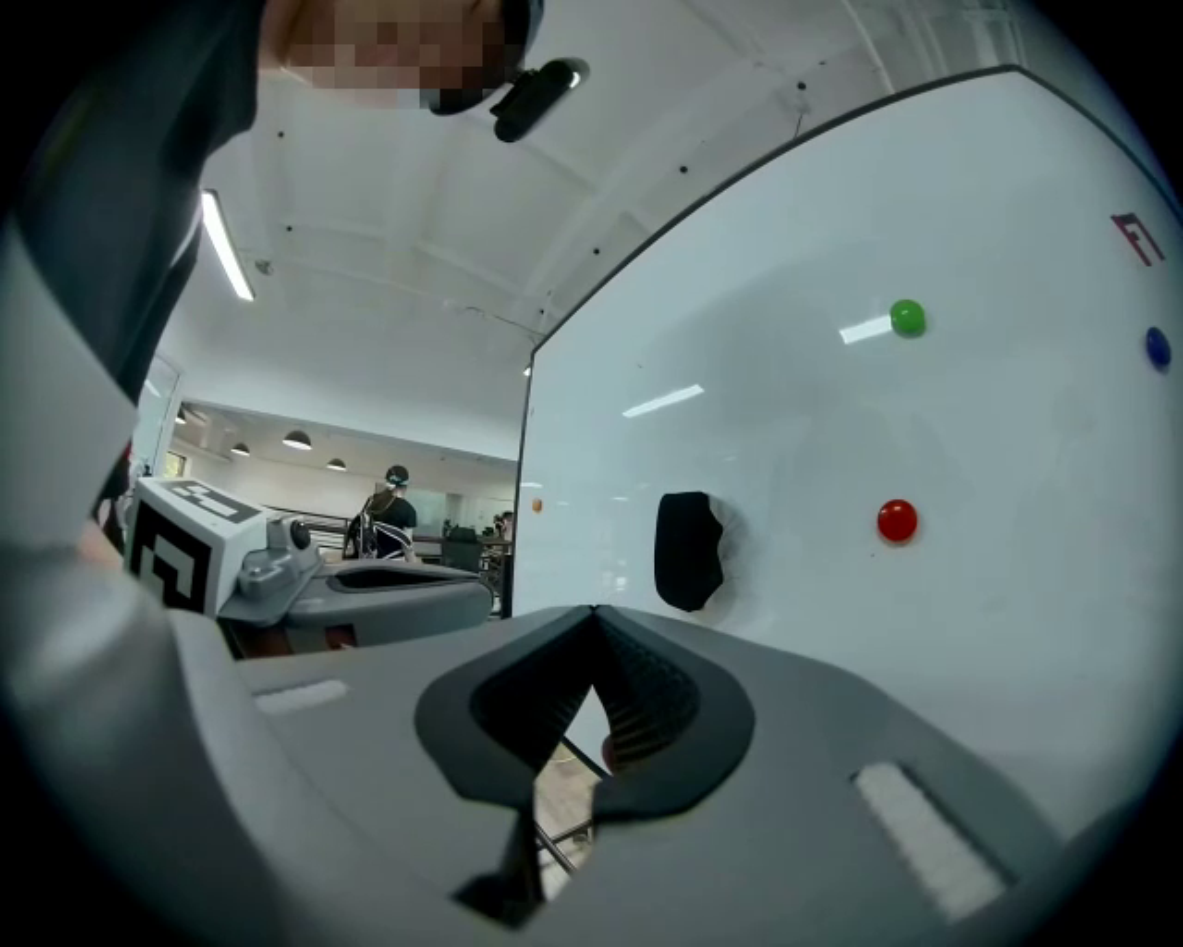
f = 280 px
For the eraser, the width is 6.0 centimetres.
Lengthwise, the eraser comes in at around 11.4 centimetres.
